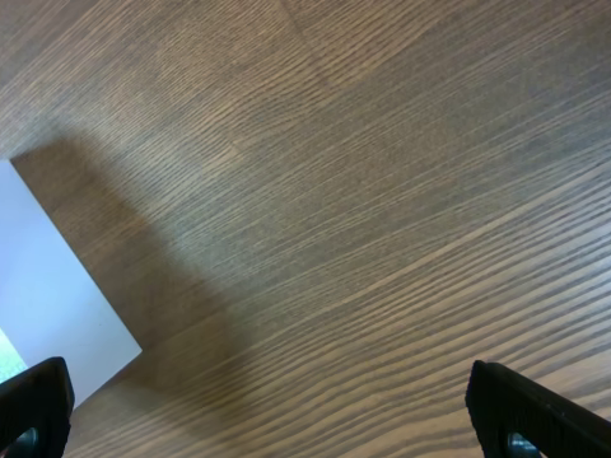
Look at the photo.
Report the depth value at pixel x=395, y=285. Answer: 11.1 inches
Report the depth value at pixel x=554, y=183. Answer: 10.1 inches
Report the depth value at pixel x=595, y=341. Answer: 10.6 inches
